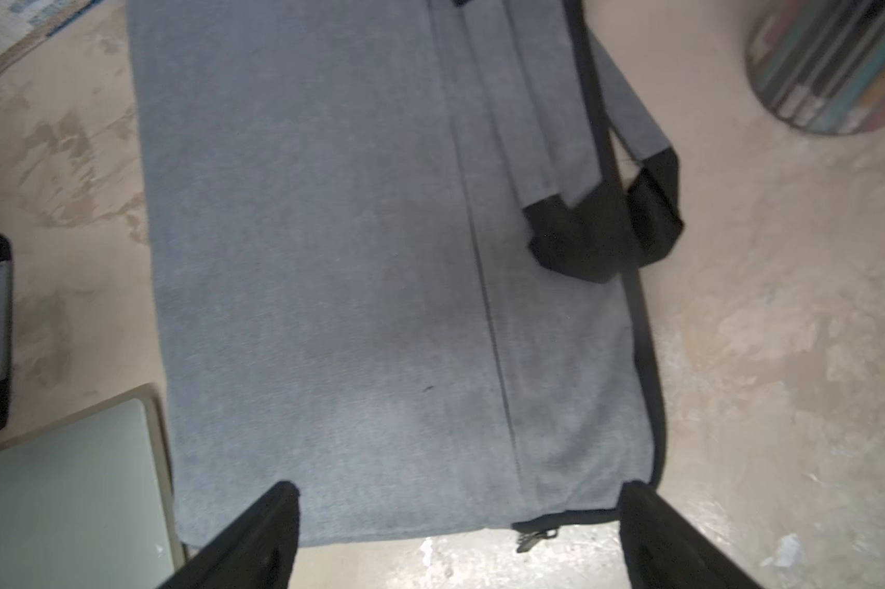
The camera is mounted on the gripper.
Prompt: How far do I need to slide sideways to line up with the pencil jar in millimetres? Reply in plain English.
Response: It comes to 159 millimeters to the right.

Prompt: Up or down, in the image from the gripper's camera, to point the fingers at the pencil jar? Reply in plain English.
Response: I'd say up.

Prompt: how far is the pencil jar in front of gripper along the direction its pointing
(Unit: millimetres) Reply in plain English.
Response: Approx. 111 millimeters.

